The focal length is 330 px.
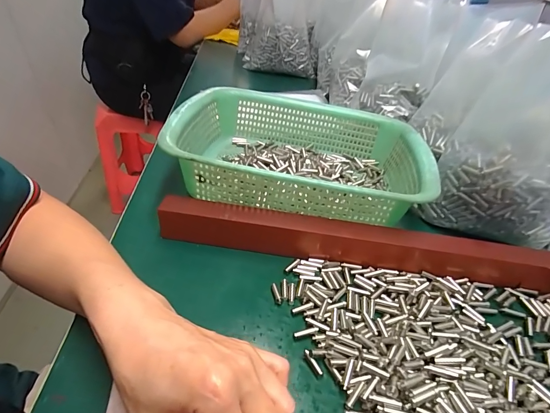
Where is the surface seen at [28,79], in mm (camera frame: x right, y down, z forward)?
(-923, -471, 1273)

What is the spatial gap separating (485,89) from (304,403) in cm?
39.3

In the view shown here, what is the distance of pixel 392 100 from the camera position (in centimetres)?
51.5

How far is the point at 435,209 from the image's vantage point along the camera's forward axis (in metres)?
0.39

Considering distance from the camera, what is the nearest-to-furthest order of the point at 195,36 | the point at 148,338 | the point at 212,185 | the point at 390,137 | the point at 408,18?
the point at 148,338 < the point at 212,185 < the point at 390,137 < the point at 408,18 < the point at 195,36

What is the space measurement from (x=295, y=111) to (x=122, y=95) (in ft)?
3.09

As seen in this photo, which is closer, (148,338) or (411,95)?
(148,338)

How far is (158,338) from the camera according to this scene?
0.18 meters

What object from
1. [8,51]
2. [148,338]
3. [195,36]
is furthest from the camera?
[8,51]

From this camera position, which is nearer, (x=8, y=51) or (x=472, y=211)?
(x=472, y=211)

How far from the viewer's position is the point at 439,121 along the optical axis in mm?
457

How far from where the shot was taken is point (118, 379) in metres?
0.17

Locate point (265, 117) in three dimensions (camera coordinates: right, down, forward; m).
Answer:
(-0.014, -0.132, 0.496)

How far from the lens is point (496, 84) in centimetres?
37.7

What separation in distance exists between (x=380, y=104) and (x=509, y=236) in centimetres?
26.4

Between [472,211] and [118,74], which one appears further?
[118,74]

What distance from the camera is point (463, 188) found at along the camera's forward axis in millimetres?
353

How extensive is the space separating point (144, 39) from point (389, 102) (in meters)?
0.88

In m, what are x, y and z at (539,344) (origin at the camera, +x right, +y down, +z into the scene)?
(0.226, 0.118, 0.271)

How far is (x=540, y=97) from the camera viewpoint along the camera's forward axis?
35.9cm

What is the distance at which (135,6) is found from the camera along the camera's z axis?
1.03 meters

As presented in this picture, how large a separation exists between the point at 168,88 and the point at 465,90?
0.98 metres

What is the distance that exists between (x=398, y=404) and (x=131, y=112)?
1.29 metres
